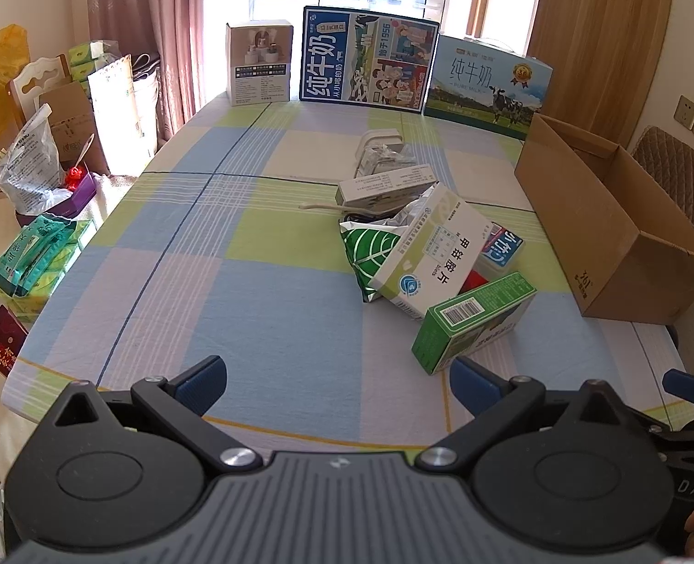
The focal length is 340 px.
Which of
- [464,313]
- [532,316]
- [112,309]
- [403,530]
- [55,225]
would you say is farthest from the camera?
[55,225]

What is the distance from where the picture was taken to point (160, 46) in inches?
45.98

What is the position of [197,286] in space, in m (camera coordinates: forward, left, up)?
(0.320, 0.149, -0.005)

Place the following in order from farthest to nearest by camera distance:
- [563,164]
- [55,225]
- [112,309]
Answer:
[55,225] → [563,164] → [112,309]

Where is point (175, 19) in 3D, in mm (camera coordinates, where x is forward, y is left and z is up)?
(1101, 798, 1232)

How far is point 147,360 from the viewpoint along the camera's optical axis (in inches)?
10.18

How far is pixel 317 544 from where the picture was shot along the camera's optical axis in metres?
0.041

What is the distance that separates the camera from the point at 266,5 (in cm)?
129.6

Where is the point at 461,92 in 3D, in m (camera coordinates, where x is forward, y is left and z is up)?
(0.645, -0.255, 0.417)

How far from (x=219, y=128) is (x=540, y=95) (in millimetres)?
694

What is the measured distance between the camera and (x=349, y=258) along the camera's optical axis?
0.323 m

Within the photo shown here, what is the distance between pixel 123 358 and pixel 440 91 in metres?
0.750

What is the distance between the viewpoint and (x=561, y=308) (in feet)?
1.143

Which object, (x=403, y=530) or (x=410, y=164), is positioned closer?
(x=403, y=530)

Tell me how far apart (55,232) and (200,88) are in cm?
121.0

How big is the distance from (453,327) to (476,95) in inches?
24.96

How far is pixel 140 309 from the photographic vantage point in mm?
291

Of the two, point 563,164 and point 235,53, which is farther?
point 235,53

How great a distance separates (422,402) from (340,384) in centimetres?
7.0

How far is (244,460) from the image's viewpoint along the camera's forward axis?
0.060m

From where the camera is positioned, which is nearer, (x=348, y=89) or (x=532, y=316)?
(x=532, y=316)

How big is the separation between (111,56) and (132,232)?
1220 mm

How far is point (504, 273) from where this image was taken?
34.1 cm
